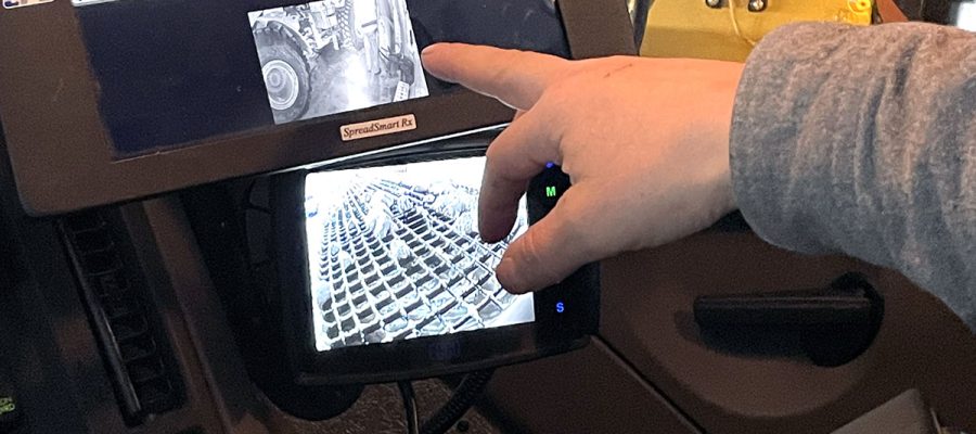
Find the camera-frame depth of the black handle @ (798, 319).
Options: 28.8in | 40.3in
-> 40.3in
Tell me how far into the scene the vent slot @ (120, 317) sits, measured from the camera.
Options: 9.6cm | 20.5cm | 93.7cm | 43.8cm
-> 93.7cm
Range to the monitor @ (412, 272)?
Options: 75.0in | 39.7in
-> 39.7in
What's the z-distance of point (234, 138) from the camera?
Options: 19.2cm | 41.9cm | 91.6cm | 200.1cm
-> 91.6cm
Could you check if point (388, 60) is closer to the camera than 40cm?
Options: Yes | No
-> No
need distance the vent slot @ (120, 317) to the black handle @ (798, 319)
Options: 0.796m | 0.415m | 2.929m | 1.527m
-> 0.415m
